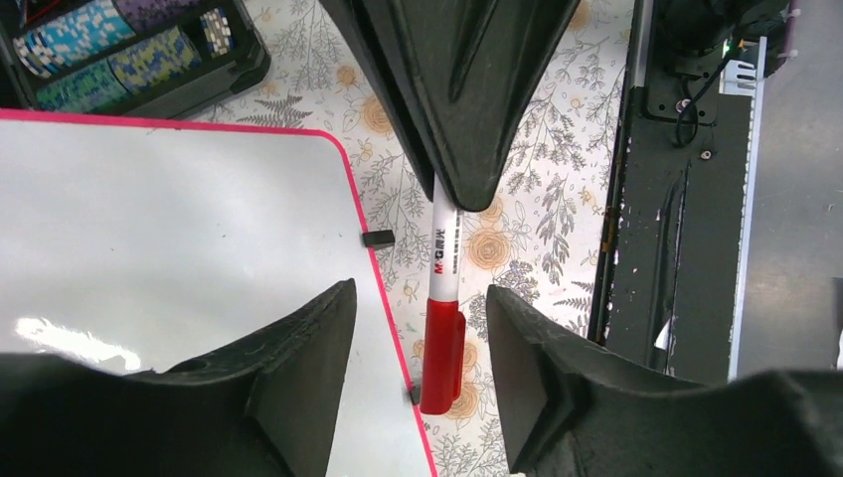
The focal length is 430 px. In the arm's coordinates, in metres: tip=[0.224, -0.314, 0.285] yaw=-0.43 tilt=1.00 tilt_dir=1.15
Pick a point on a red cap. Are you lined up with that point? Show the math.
Red cap: pixel (442, 359)
Spot straight below the gripper: (417, 296)
Error right in the image ≈ 0.009 m
Error up in the image ≈ -0.022 m
Image right, in the arm's axes = (cos(yaw), sin(yaw)) = (cos(-0.43), sin(-0.43)) = (0.909, -0.417)
Image up, in the arm's axes = (-sin(yaw), cos(yaw)) = (0.417, 0.909)
Move = error right · image right + error up · image up = 0.009 · (0.909, -0.417) + (-0.022) · (0.417, 0.909) = (-0.001, -0.024) m
Target = tip + move = (0.224, -0.314) + (-0.001, -0.024) = (0.223, -0.338) m
Length of the move = √((-0.001)² + (-0.024)²) = 0.024 m
Lined up (within 0.02 m)? 0.024 ≥ 0.02, so no
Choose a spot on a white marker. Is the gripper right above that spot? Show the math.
White marker: pixel (444, 260)
Spot straight below the gripper: (417, 296)
Error right in the image ≈ 0.010 m
Error up in the image ≈ 0.011 m
Image right, in the arm's axes = (cos(yaw), sin(yaw)) = (cos(-0.43), sin(-0.43)) = (0.909, -0.417)
Image up, in the arm's axes = (-sin(yaw), cos(yaw)) = (0.417, 0.909)
Move = error right · image right + error up · image up = 0.010 · (0.909, -0.417) + 0.011 · (0.417, 0.909) = (0.014, 0.006) m
Target = tip + move = (0.224, -0.314) + (0.014, 0.006) = (0.238, -0.308) m
Length of the move = √(0.014² + 0.006²) = 0.015 m
Lined up (within 0.02 m)? 0.015 < 0.02, so yes
